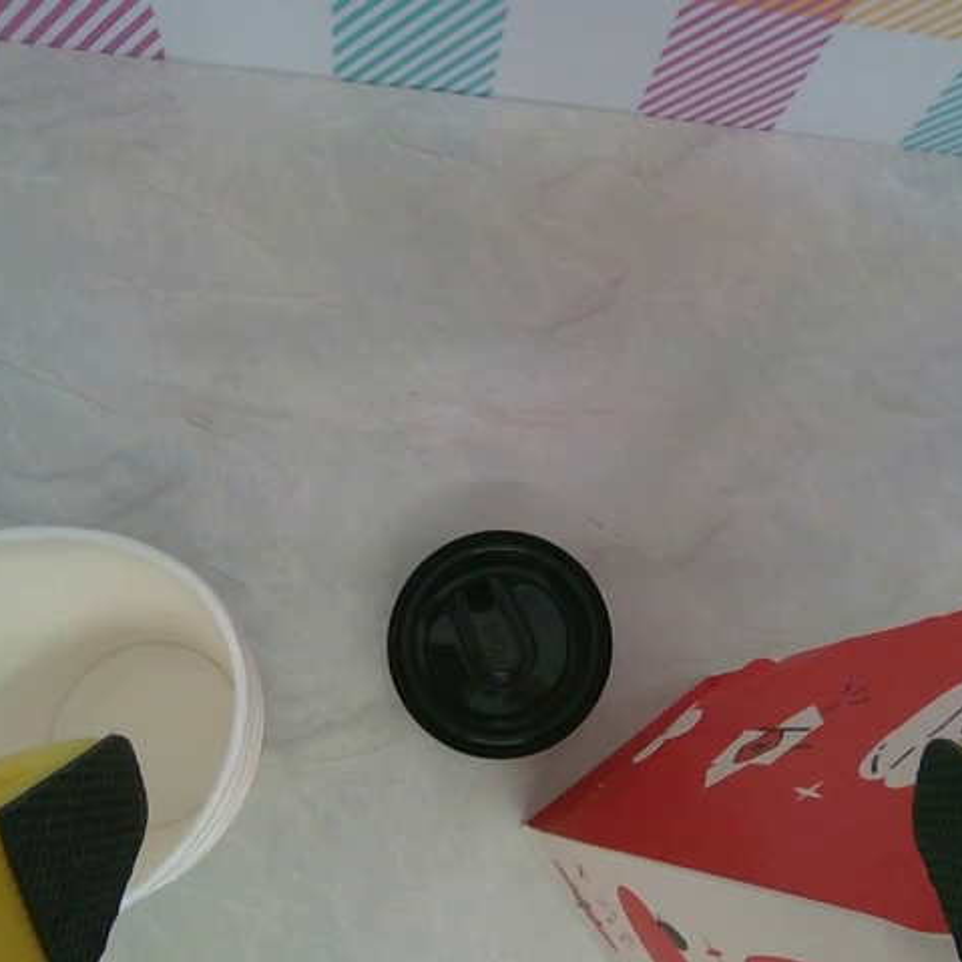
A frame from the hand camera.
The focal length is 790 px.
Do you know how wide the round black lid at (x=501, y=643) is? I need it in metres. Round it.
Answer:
It's about 0.09 metres across.
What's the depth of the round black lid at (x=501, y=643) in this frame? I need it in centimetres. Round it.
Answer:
Looks like 33 centimetres.
